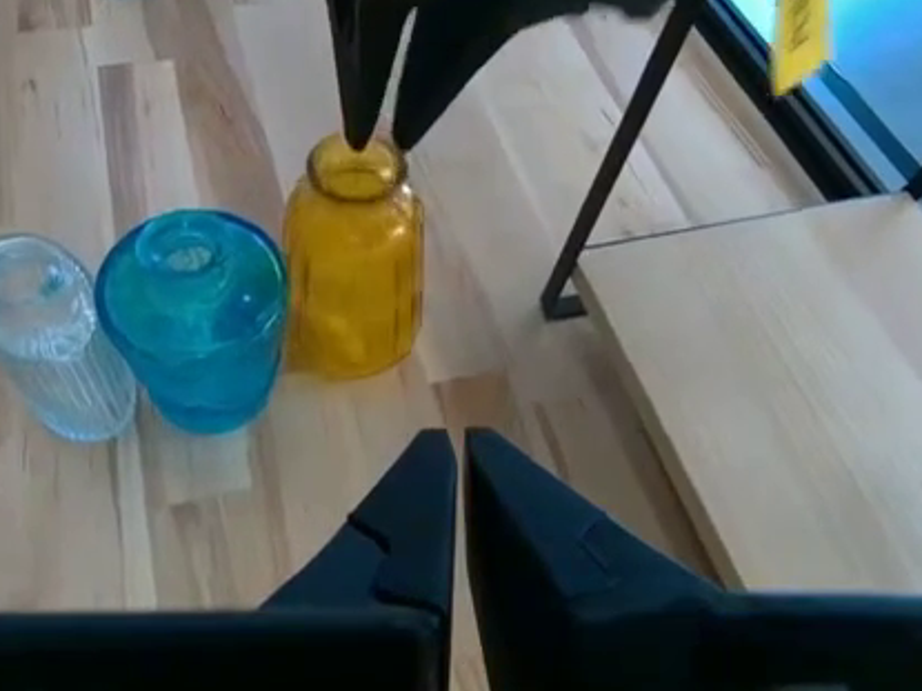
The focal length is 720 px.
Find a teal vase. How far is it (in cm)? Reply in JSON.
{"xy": [194, 316], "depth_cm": 25.0}
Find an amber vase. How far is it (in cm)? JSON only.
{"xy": [356, 258], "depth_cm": 26.9}
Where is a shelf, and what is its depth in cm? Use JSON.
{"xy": [820, 381], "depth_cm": 31.0}
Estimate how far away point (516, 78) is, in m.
0.462
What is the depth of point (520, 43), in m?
0.482
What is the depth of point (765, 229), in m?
0.353
